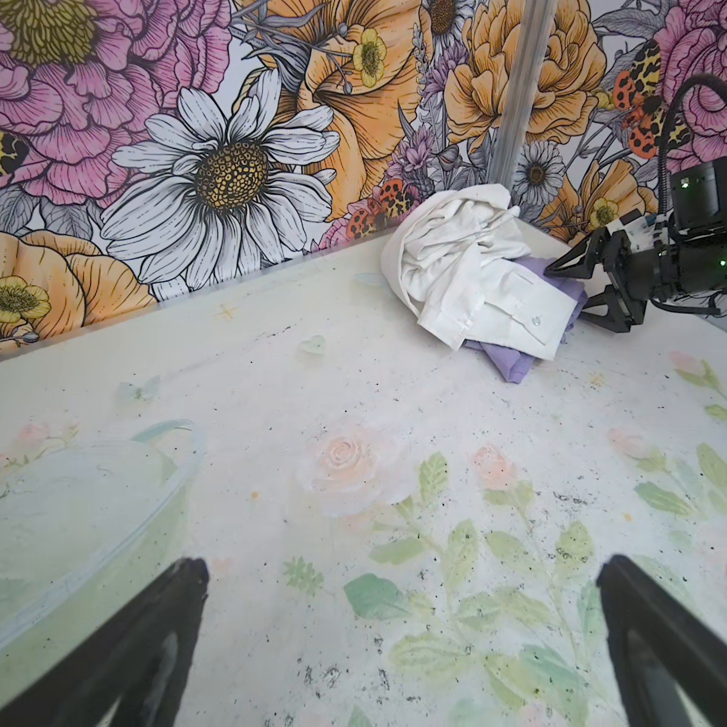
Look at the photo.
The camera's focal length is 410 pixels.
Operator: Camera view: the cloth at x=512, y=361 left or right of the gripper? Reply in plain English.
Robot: Measured against the claw, the cloth at x=512, y=361 lies right.
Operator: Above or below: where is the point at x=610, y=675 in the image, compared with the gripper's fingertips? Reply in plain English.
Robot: The point at x=610, y=675 appears below the gripper's fingertips in the image.
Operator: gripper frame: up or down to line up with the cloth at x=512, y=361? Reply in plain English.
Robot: Go down.
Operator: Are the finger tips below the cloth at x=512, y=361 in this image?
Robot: Yes.
